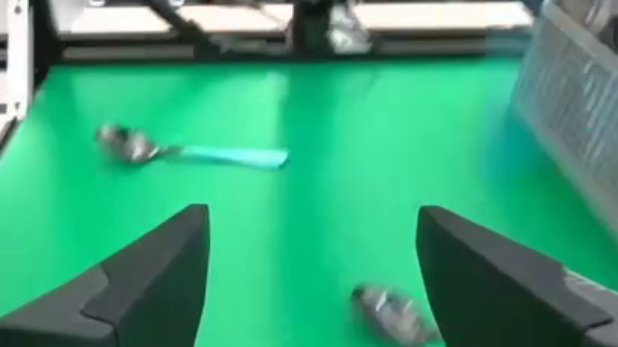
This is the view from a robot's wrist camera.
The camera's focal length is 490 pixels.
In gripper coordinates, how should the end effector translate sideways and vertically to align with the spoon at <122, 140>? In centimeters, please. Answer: Shift 16.1 centimetres left and 12.5 centimetres down.
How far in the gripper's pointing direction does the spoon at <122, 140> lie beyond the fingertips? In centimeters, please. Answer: Roughly 37.5 centimetres.
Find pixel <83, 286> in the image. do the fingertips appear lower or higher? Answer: In the image, the fingertips appear higher than pixel <83, 286>.
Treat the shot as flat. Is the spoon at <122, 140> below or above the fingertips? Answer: In the shot, the spoon at <122, 140> is above the fingertips.
